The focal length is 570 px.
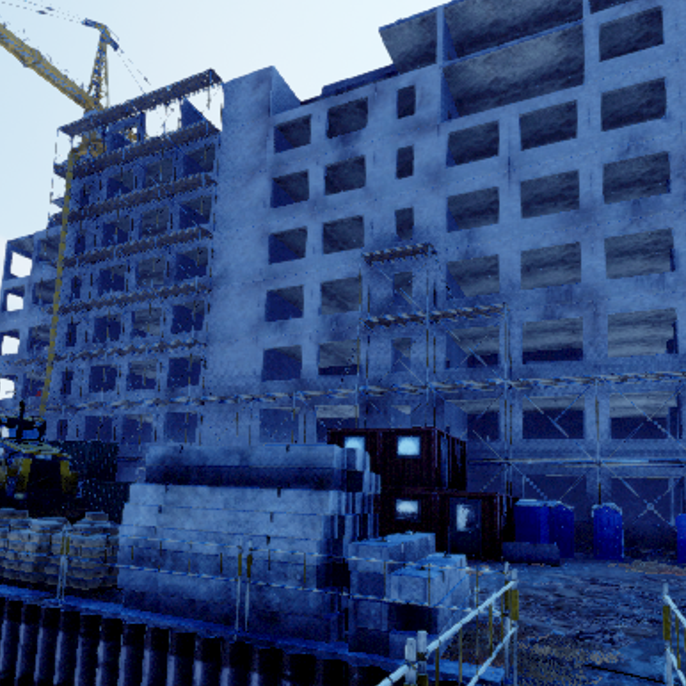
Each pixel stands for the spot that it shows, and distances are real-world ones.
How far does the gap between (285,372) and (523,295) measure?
17085 mm

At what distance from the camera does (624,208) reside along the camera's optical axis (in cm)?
3089

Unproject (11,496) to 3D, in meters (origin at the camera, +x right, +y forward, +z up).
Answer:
(-8.58, 13.68, -3.96)

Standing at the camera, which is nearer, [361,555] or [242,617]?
[361,555]

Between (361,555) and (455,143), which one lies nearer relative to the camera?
(361,555)

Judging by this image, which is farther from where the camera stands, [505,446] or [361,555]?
[505,446]

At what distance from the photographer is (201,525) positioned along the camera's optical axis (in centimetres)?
916

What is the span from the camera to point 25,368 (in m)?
46.9

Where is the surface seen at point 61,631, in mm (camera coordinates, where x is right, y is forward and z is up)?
(-4890, 8931, -4991)

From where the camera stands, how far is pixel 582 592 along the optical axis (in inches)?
585

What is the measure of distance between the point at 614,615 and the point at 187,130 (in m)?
41.9

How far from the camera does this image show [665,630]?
18.6 feet

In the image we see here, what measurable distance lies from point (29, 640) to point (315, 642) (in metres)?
5.57

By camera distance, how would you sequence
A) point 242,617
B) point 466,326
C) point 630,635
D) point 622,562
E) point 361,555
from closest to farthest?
point 361,555 → point 242,617 → point 630,635 → point 622,562 → point 466,326

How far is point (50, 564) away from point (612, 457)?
83.4ft

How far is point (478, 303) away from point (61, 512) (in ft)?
79.9

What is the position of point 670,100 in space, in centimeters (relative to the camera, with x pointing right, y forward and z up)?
(1607, 3148, 1170)

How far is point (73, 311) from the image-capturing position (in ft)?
151

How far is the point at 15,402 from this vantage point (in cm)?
4649

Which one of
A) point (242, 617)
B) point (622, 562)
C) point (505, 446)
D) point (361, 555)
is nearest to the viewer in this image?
point (361, 555)

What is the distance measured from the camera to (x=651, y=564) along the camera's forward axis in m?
20.8

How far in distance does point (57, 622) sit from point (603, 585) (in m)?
14.4

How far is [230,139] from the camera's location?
4337 cm
